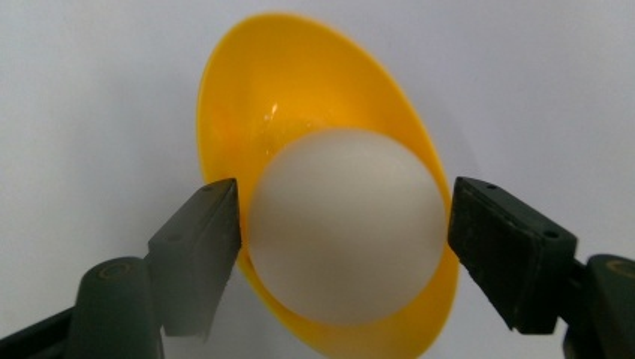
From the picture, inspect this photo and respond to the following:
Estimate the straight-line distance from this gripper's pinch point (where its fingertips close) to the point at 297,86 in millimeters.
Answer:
55

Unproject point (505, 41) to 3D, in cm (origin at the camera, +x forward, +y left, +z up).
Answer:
(15.9, -9.3, 6.8)

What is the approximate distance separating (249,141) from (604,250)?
18.7cm

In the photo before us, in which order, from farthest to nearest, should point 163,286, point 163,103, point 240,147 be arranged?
point 163,103, point 240,147, point 163,286

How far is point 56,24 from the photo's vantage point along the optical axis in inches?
6.05

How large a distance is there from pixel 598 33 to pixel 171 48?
20.9 cm

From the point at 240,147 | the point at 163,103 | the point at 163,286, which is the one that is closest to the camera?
the point at 163,286

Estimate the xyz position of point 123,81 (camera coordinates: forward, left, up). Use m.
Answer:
(0.156, 0.093, 0.047)

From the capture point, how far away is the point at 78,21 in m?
0.15

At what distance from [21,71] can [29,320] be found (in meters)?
0.12

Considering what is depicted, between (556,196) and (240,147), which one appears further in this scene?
(556,196)

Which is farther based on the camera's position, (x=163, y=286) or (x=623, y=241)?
(x=623, y=241)

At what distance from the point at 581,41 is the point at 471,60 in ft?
0.18

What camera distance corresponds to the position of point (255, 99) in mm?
132

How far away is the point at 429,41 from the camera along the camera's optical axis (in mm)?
159

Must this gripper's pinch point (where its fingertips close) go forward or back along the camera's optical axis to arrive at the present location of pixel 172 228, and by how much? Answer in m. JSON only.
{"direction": "back", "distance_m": 0.042}

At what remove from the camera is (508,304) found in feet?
0.24

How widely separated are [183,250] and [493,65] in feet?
0.54

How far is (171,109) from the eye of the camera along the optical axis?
15.8cm

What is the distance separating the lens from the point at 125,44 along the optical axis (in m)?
0.15

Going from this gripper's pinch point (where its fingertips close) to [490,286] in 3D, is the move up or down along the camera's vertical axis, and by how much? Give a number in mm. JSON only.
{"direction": "down", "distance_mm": 20}

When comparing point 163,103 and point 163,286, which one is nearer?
point 163,286

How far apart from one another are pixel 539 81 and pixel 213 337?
0.685ft

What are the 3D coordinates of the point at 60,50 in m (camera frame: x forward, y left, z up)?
(0.155, 0.123, 0.062)

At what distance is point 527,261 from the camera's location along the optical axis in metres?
0.07

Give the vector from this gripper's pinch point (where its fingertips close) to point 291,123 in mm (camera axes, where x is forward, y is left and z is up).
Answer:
(34, 20, 32)

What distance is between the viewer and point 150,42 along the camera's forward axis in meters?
0.15
